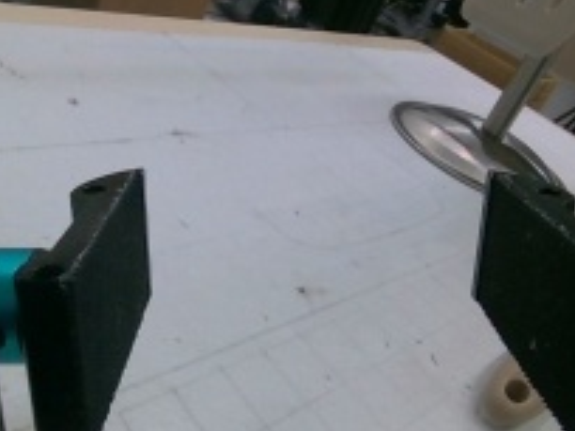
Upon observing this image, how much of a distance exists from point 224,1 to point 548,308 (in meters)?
2.539

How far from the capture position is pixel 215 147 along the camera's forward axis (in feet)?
1.072

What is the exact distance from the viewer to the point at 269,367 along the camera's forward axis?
213 millimetres

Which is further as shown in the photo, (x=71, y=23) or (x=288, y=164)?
(x=71, y=23)

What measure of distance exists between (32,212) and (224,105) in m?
0.170

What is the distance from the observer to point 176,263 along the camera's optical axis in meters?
0.238

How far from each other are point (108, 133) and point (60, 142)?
0.028 m

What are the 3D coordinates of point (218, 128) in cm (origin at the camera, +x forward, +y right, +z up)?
(34.7, -4.0, 5.0)

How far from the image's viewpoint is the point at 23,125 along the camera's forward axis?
27.3 cm

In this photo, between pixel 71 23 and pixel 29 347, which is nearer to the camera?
pixel 29 347

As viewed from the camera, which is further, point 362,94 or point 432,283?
point 362,94

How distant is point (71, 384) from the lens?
0.243ft

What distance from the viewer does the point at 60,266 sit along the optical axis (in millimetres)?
74

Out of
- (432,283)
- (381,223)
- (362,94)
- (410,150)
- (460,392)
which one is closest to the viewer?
(460,392)

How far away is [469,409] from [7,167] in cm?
20.5

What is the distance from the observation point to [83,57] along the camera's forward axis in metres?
0.353

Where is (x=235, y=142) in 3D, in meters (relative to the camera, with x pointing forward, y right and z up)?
(0.340, -0.029, 0.041)

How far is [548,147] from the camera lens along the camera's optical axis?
58.0 centimetres

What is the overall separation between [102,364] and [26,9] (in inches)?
14.12

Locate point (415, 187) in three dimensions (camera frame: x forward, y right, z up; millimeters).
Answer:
(384, 79, 18)

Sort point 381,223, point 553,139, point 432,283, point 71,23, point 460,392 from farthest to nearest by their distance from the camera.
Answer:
point 553,139 > point 71,23 > point 381,223 > point 432,283 > point 460,392

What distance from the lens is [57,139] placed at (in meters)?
0.275

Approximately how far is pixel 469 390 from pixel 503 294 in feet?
0.532
